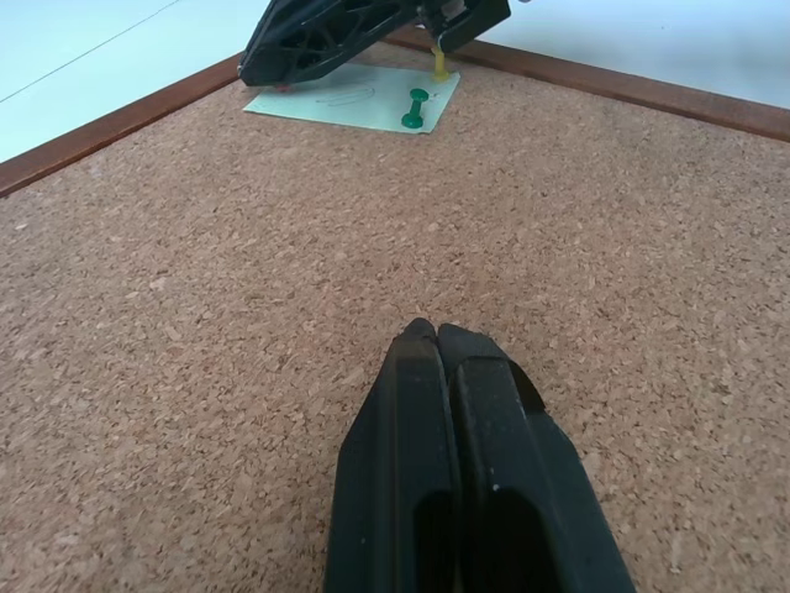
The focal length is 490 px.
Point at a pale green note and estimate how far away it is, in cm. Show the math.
Pixel: (359, 104)
Endpoints: (264, 89), (448, 103)
Size in the image = √((448 - 264)² + (103 - 89)²) = 185 px
Actual size ≈ 7.6 cm
Distance from the camera = focal length × actual size / size in the image = 490 × 7.6 / 185 = 20.1 cm
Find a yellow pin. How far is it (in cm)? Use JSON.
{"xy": [438, 58], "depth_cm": 19.9}
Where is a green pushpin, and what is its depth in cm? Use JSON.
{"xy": [416, 111], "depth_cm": 17.6}
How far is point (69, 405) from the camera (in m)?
0.105
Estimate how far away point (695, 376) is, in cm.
10.2
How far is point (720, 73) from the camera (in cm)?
20.7
